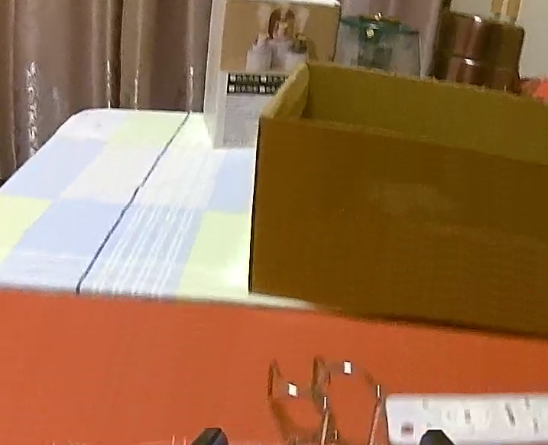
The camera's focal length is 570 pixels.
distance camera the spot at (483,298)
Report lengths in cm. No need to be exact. Roughly 37 cm.
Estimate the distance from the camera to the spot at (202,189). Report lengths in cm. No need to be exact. Roughly 56 cm.
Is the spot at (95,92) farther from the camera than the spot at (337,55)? Yes.
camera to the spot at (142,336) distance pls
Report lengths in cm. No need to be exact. Roughly 35 cm.
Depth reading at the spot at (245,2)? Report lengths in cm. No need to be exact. Roughly 59 cm.
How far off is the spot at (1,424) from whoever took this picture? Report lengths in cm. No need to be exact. Roughly 27 cm.
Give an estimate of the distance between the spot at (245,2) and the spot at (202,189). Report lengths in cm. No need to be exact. Roughly 22 cm.
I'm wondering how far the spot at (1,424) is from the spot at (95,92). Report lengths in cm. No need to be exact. Roughly 144 cm.
